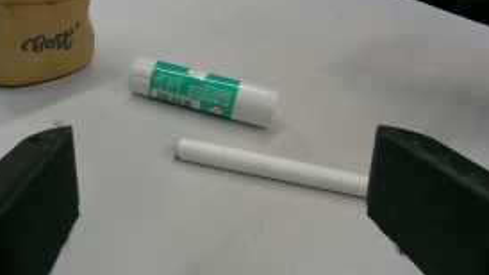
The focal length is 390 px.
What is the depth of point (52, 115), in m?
0.240
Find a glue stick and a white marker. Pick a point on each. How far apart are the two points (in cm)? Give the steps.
Glue stick: at (216, 95), depth ≈ 24.8 cm
White marker: at (231, 159), depth ≈ 22.5 cm
Difference in the image plane ≈ 3.9 cm
Depth difference = 24.8 − 22.5 = 2.3 cm
Distance = √(difference in the image plane² + depth difference²) = √(3.9² + 2.3²) = 4.5 cm
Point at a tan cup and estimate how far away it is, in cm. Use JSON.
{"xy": [27, 41], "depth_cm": 23.7}
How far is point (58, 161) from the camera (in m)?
0.082
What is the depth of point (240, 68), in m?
0.315
